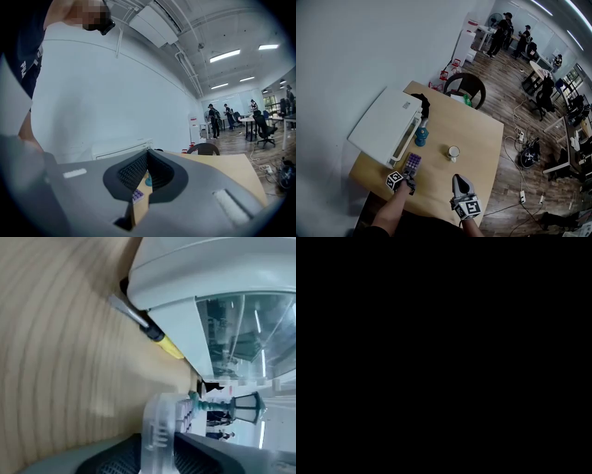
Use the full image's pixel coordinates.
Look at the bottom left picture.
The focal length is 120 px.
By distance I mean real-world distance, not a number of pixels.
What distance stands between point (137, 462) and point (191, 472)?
0.045 metres

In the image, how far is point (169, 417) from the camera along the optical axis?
80 mm

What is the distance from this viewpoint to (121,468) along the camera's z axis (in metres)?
0.052

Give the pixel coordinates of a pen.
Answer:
[136,318]

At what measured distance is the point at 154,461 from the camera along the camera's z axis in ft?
0.226

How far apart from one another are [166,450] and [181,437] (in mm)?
17

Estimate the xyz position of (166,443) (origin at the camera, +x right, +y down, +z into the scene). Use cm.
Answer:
(1.4, 6.8, 7.2)

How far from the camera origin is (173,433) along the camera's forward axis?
0.248 ft

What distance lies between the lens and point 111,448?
0.057m

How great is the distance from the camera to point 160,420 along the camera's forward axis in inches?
3.18

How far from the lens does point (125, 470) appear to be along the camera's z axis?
0.055m

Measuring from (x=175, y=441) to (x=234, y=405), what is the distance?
23.4 cm

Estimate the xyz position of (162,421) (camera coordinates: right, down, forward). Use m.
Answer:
(0.011, 0.051, 0.080)

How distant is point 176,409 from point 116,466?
6.0cm

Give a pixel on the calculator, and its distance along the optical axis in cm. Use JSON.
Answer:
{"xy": [153, 448], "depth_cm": 7.3}

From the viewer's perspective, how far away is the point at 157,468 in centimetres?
6.6
